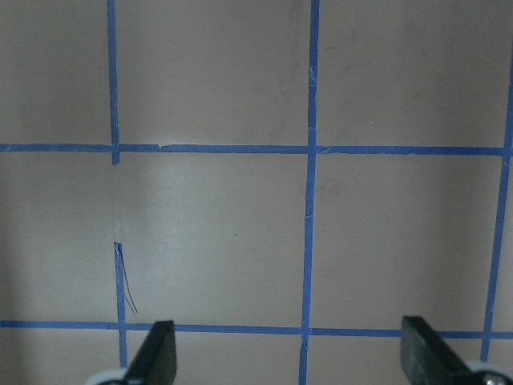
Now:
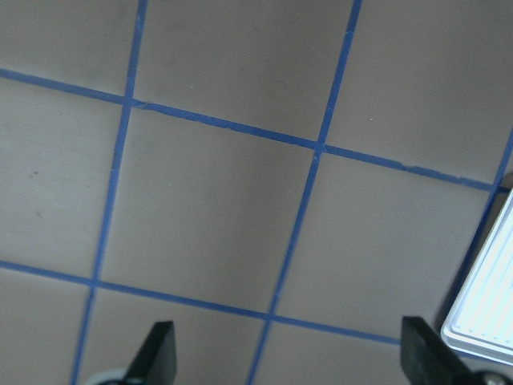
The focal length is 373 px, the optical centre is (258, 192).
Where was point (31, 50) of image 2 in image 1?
[219, 124]
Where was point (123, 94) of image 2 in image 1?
[306, 143]
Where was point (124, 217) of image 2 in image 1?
[324, 261]
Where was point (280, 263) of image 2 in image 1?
[487, 277]
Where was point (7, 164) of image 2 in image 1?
[209, 232]
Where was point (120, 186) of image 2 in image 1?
[316, 231]
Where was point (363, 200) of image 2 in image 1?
out of view
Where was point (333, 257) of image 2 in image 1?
out of view
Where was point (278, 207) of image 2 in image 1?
[475, 220]
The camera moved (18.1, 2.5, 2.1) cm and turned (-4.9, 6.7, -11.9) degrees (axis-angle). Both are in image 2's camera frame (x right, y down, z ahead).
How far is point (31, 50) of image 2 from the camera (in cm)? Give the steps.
Match in image 1: (219, 124)
Lens distortion: small
Without the rotation = (219, 124) rotated by (4.9, -6.7, 11.9) degrees = (192, 78)
Parallax in x = 192 - 31 = 161 px
Pixels from centre = 192 - 258 = -66 px
Depth = (focal length * move right - pixels from centre * move ahead) / parallax = (373 * 18.1 - (-66) * 2.1) / 161 = (6751.3 - (-138.6)) / 161 = 6889.9 / 161 = 42.8 cm
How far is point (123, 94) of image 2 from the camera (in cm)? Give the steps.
Match in image 1: (306, 143)
Lens distortion: small
Without the rotation = (306, 143) rotated by (4.9, -6.7, 11.9) degrees = (275, 117)
Parallax in x = 275 - 123 = 152 px
Pixels from centre = 275 - 258 = 17 px
Depth = (focal length * move right - pixels from centre * move ahead) / parallax = (373 * 18.1 - 17 * 2.1) / 152 = (6751.3 - 35.7) / 152 = 6715.6 / 152 = 44.2 cm
